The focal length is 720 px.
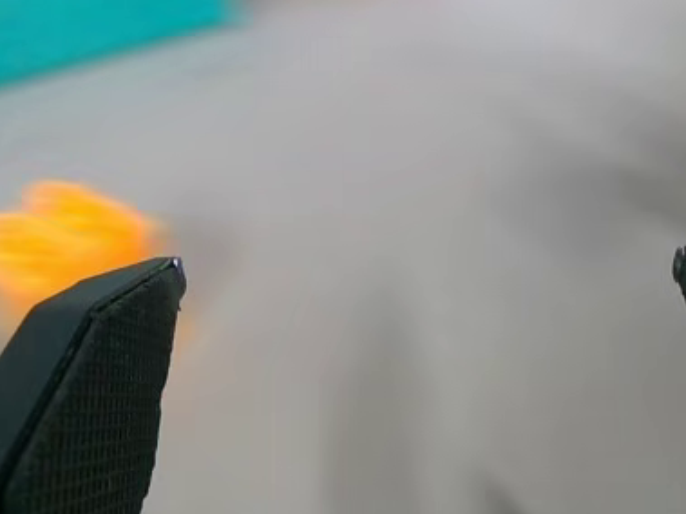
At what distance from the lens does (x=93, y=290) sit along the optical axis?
8.6 centimetres

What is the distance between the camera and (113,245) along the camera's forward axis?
16.5cm

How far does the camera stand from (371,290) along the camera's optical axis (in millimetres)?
196

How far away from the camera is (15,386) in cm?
6.7

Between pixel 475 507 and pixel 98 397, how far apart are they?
92mm

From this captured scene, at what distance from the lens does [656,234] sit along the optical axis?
20.0 centimetres

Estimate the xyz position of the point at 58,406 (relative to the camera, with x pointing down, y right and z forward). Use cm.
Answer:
(1.3, -2.6, 6.6)

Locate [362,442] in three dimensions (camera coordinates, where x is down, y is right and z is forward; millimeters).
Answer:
(40, 4, 157)

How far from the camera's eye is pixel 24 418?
0.06 metres

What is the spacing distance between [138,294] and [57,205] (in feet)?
0.33

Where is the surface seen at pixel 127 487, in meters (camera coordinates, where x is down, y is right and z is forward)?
(0.025, -0.023, 0.079)

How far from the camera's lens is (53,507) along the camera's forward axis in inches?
2.52

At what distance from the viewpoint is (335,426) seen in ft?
0.53

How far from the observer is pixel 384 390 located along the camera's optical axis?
0.17 meters
